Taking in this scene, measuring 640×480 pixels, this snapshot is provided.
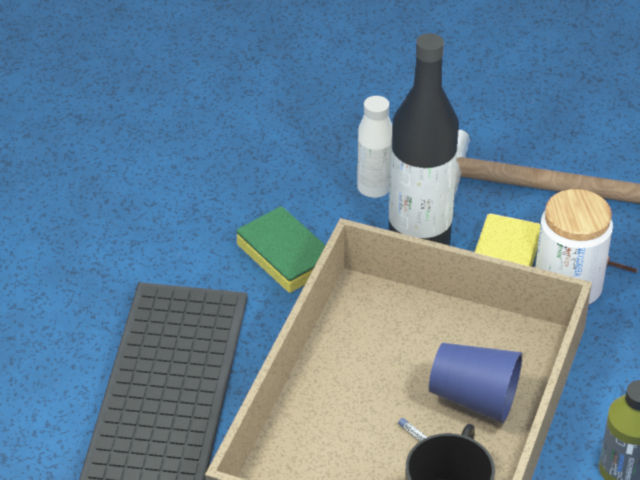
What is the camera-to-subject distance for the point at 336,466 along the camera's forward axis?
5.894ft

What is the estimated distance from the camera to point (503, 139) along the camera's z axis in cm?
218.2

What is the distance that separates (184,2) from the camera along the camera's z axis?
7.863ft

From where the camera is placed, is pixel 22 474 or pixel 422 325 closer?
pixel 22 474

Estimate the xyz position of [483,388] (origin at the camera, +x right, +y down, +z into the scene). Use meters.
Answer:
(0.174, 0.158, 1.794)

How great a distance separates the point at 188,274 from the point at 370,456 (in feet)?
1.14

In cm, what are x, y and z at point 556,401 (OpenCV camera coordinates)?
(25.8, 17.6, 183.9)

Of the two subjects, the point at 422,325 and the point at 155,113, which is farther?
the point at 155,113

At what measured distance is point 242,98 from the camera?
224.3 centimetres

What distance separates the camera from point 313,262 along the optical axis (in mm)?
1986

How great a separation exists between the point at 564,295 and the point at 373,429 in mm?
272

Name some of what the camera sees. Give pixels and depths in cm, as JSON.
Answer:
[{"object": "jar", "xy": [576, 237], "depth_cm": 188.5}, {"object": "cup", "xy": [477, 378], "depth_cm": 179.7}]

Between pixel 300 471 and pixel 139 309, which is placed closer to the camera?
pixel 300 471

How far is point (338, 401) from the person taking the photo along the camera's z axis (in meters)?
1.86

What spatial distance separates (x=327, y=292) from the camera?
77.22 inches

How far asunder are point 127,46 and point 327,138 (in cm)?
33.6

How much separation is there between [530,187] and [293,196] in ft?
0.97

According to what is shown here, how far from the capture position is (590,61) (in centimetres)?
229.9
